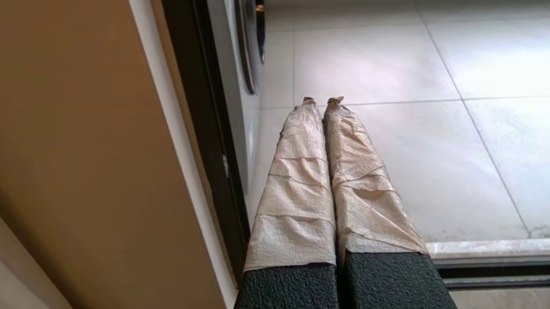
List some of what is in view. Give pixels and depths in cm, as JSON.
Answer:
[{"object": "floor track", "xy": [496, 274], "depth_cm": 103.0}]

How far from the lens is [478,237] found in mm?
1127

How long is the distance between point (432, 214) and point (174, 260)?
0.753m

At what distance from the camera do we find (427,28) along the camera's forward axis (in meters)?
1.971

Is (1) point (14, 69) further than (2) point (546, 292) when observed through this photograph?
No

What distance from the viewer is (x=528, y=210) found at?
1.177 meters

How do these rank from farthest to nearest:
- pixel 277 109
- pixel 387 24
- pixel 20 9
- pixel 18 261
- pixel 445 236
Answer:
pixel 387 24 > pixel 277 109 > pixel 445 236 > pixel 18 261 > pixel 20 9

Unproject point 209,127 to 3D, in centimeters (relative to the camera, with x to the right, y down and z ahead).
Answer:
(-9.7, -4.0, 65.4)

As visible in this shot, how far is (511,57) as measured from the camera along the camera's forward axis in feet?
5.714

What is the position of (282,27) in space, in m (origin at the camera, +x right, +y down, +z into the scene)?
(0.041, -0.614, 2.080)

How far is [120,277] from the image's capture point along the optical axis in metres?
0.796

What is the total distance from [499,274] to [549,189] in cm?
36.9

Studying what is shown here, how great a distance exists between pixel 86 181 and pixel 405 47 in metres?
1.578

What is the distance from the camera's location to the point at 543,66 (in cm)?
167.6

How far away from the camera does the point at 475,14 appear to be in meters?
2.031

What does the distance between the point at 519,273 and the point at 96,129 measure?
0.987 metres

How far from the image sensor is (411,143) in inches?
55.49

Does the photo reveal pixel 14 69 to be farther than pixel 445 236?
No
